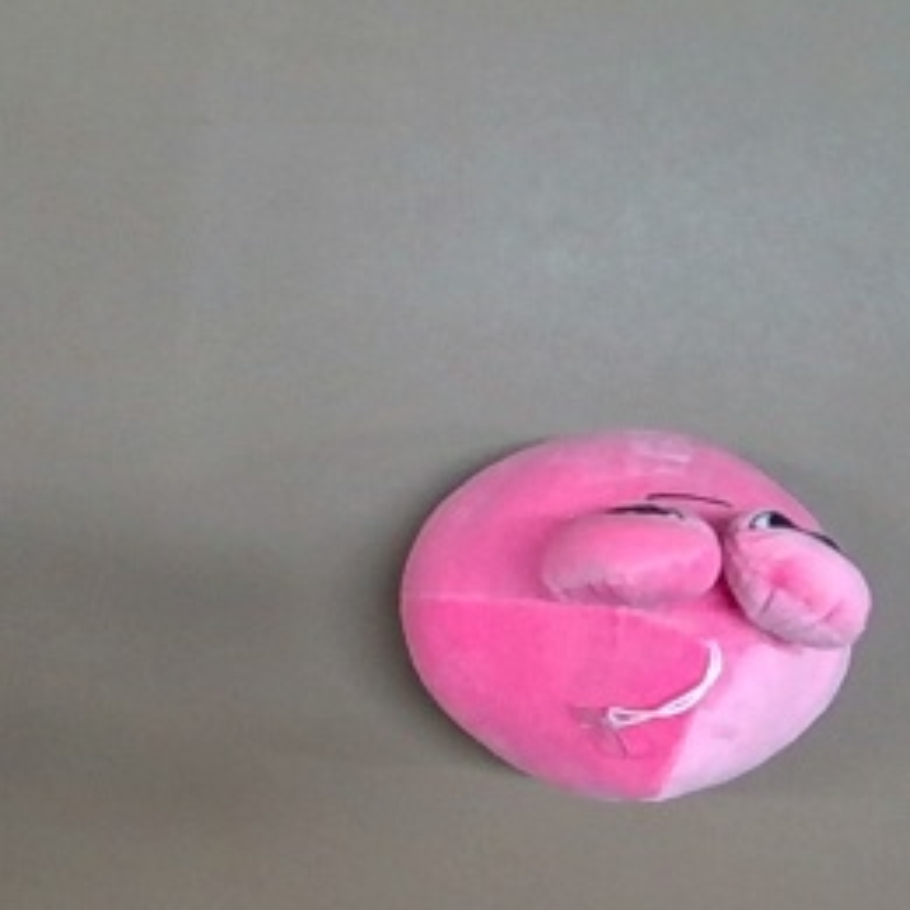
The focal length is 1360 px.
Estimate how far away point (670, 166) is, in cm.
60.2
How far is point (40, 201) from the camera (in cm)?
60.9
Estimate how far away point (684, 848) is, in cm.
66.4
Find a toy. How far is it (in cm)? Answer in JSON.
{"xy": [638, 610], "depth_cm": 47.7}
